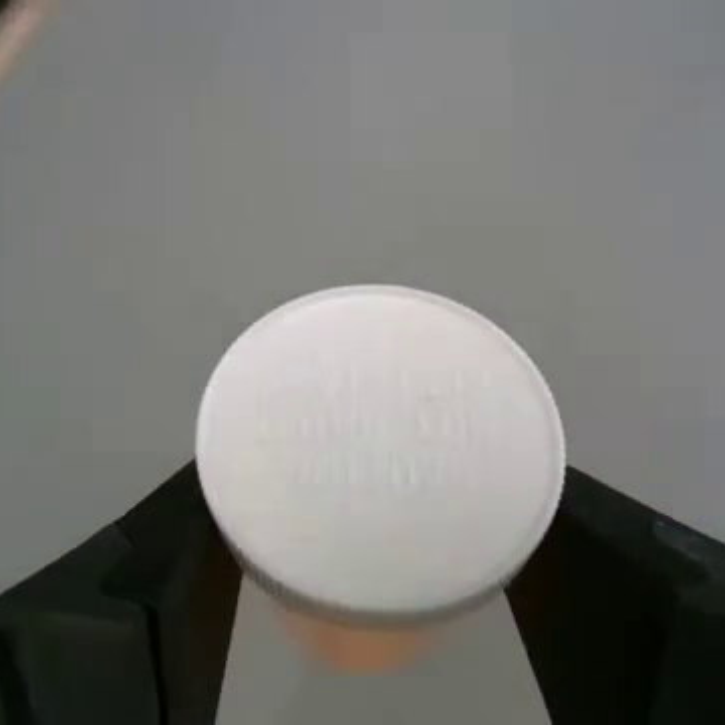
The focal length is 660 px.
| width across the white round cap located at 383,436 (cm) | 4.4 |
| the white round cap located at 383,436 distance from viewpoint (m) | 0.080 |
